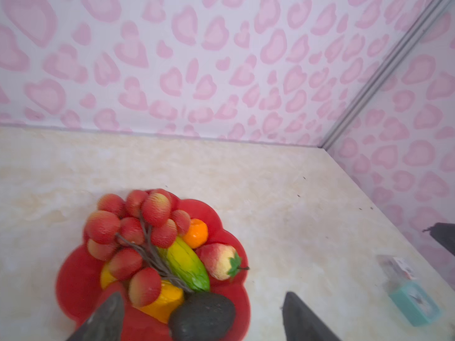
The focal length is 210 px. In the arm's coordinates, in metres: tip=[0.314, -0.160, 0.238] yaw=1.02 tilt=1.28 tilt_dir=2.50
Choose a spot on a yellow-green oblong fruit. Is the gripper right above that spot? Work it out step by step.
Yellow-green oblong fruit: pixel (185, 263)
Going straight down, the gripper lands: below the image
Gap right in the image ≈ 0.032 m
Gap up in the image ≈ 0.109 m
Image right, in the arm's axes = (cos(yaw), sin(yaw)) = (cos(1.02), sin(1.02)) = (0.523, 0.852)
Image up, in the arm's axes = (-sin(yaw), cos(yaw)) = (-0.852, 0.523)
Move = gap right · image right + gap up · image up = 0.032 · (0.523, 0.852) + 0.109 · (-0.852, 0.523) = (-0.076, 0.084) m
Target = tip + move = (0.314, -0.160) + (-0.076, 0.084) = (0.238, -0.076) m
Distance to move = √((-0.076)² + 0.084²) = 0.113 m
Lined up (within 0.02 m)? 0.113 ≥ 0.02, so no
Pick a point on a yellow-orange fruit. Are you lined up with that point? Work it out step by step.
Yellow-orange fruit: pixel (164, 300)
Going straight down, the gripper lands: below the image
Gap right in the image ≈ 0.008 m
Gap up in the image ≈ 0.062 m
Image right, in the arm's axes = (cos(yaw), sin(yaw)) = (cos(1.02), sin(1.02)) = (0.523, 0.852)
Image up, in the arm's axes = (-sin(yaw), cos(yaw)) = (-0.852, 0.523)
Move = gap right · image right + gap up · image up = 0.008 · (0.523, 0.852) + 0.062 · (-0.852, 0.523) = (-0.049, 0.039) m
Target = tip + move = (0.314, -0.160) + (-0.049, 0.039) = (0.265, -0.121) m
Distance to move = √((-0.049)² + 0.039²) = 0.063 m
Lined up (within 0.02 m)? 0.063 ≥ 0.02, so no
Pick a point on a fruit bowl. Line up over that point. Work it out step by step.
Fruit bowl: pixel (79, 276)
Going straight down, the gripper lands: below the image
Gap right in the image ≈ -0.099 m
Gap up in the image ≈ 0.083 m
Image right, in the arm's axes = (cos(yaw), sin(yaw)) = (cos(1.02), sin(1.02)) = (0.523, 0.852)
Image up, in the arm's axes = (-sin(yaw), cos(yaw)) = (-0.852, 0.523)
Move = gap right · image right + gap up · image up = -0.099 · (0.523, 0.852) + 0.083 · (-0.852, 0.523) = (-0.122, -0.041) m
Target = tip + move = (0.314, -0.160) + (-0.122, -0.041) = (0.192, -0.201) m
Distance to move = √((-0.122)² + (-0.041)²) = 0.129 m
Lined up to begin with (within 0.02 m)? 0.129 ≥ 0.02, so no
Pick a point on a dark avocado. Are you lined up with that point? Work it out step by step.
Dark avocado: pixel (202, 318)
Going straight down, the gripper lands: below the image
Gap right in the image ≈ 0.051 m
Gap up in the image ≈ 0.041 m
Image right, in the arm's axes = (cos(yaw), sin(yaw)) = (cos(1.02), sin(1.02)) = (0.523, 0.852)
Image up, in the arm's axes = (-sin(yaw), cos(yaw)) = (-0.852, 0.523)
Move = gap right · image right + gap up · image up = 0.051 · (0.523, 0.852) + 0.041 · (-0.852, 0.523) = (-0.008, 0.065) m
Target = tip + move = (0.314, -0.160) + (-0.008, 0.065) = (0.306, -0.095) m
Distance to move = √((-0.008)² + 0.065²) = 0.065 m
Lined up (within 0.02 m)? 0.065 ≥ 0.02, so no
